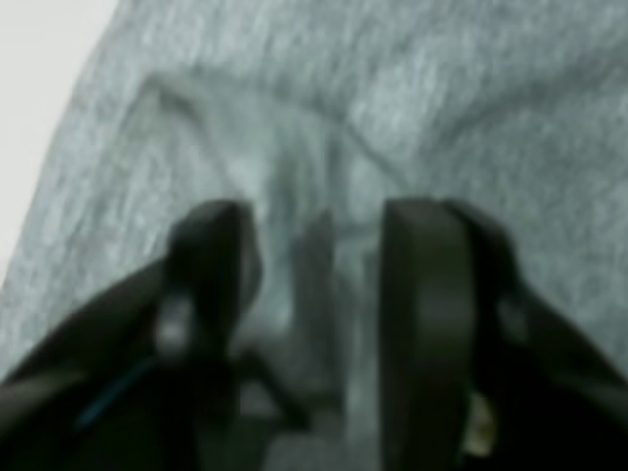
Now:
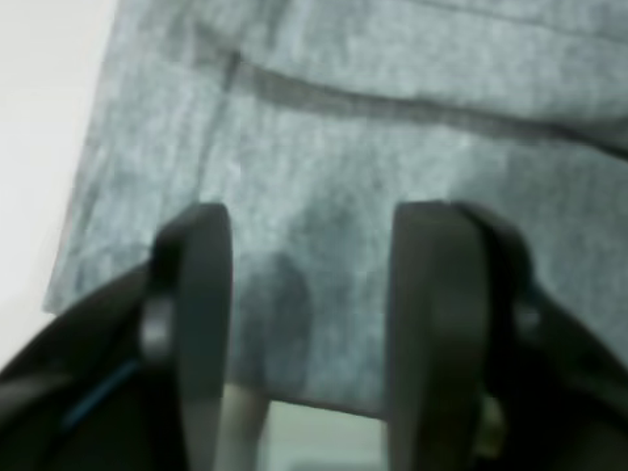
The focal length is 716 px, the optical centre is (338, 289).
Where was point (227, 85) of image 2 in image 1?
hidden
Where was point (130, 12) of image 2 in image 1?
[18, 293]
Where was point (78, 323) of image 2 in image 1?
on the gripper
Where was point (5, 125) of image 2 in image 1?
out of view
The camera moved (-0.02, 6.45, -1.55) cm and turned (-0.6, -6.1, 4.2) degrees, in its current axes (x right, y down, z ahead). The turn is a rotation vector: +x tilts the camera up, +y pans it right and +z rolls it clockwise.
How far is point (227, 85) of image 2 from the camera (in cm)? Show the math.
Match in image 1: hidden, so can't triangulate
Depth by eye ≈ 15.9 cm
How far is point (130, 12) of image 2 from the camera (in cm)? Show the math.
Match in image 1: (18, 293)
Lens distortion: small
Without the rotation = (18, 293) rotated by (0.6, 6.1, -4.2) degrees = (106, 305)
Shift in y = 305 - 12 = 293 px
Pixels from centre = 305 - 289 = 16 px
Depth = (focal length * move down - pixels from centre * move ahead) / shift = (716 * 6.45 - 16 * (-1.55)) / 293 = (4618.2 - (-24.8)) / 293 = 4643 / 293 = 15.8 cm
